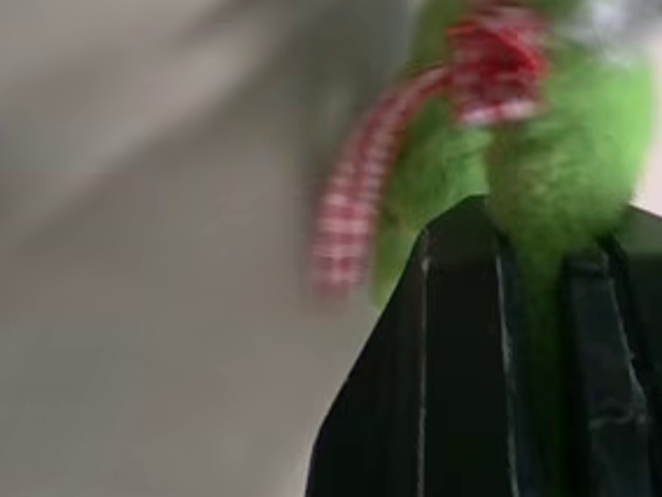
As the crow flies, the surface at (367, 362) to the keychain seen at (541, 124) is 2.6 centimeters.
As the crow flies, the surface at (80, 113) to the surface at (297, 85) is 3.1 centimeters.
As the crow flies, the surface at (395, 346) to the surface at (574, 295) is 1.5 centimeters.
